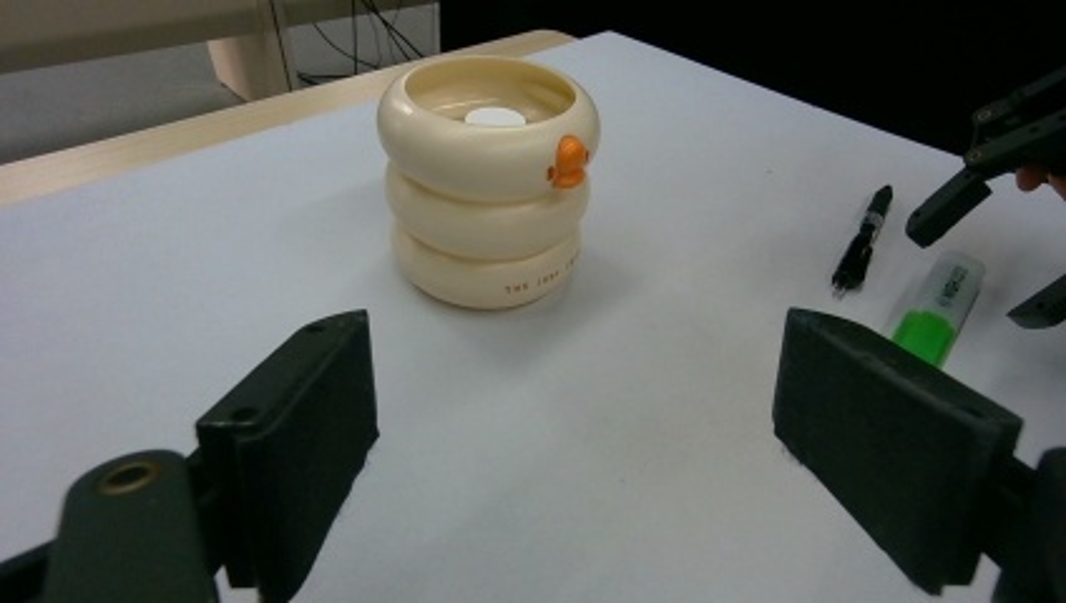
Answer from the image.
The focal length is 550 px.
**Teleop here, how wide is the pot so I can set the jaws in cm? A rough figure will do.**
9 centimeters

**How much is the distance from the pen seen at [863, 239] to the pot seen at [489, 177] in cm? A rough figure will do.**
25 centimeters

